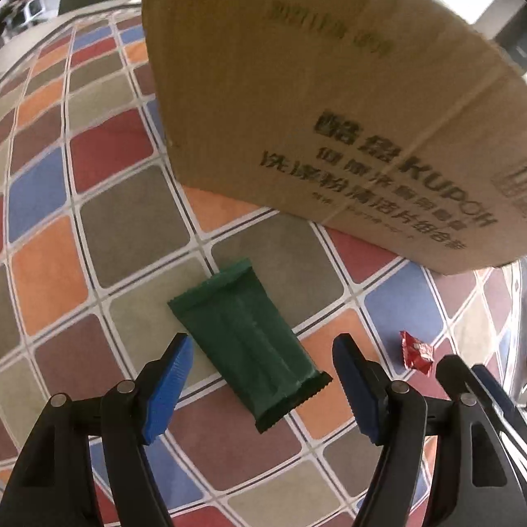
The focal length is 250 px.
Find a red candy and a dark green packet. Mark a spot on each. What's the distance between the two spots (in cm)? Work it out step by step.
Red candy: pixel (417, 353), depth ≈ 14.3 cm
Dark green packet: pixel (230, 315), depth ≈ 13.6 cm
Offset in the image plane ≈ 12.7 cm
Depth offset = 14.3 − 13.6 = 0.7 cm
Distance = √(offset in the image plane² + depth offset²) = √(12.7² + 0.7²) = 12.7 cm
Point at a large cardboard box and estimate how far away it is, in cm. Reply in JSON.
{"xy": [367, 116], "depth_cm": 6.7}
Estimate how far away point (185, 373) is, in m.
0.102
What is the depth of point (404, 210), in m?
0.113
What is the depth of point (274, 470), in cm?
12.8
